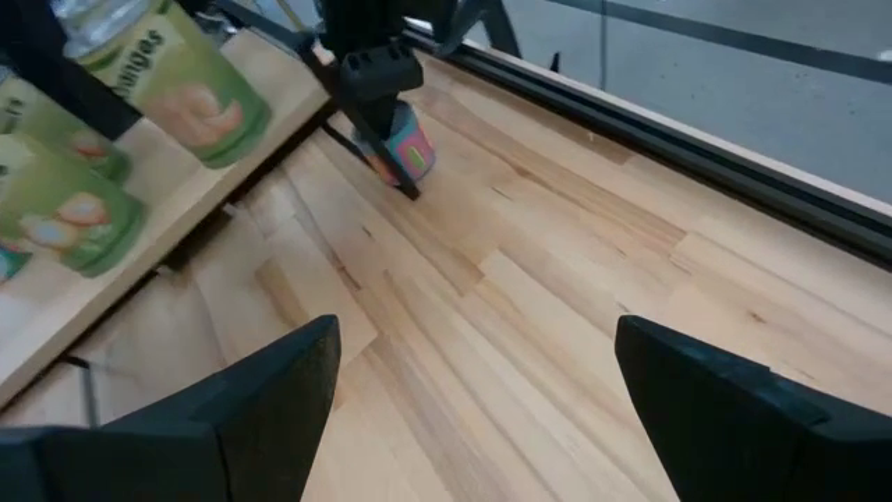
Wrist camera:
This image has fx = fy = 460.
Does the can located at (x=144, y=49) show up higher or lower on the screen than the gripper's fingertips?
In the camera image, the can located at (x=144, y=49) appears higher than the gripper's fingertips.
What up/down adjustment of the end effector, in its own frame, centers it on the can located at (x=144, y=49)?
It's 75 mm up.
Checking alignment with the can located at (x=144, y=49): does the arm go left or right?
Left for the can located at (x=144, y=49).
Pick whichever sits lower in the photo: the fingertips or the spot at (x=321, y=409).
The spot at (x=321, y=409) is lower in the photo.
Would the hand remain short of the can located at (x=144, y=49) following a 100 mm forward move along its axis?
Yep
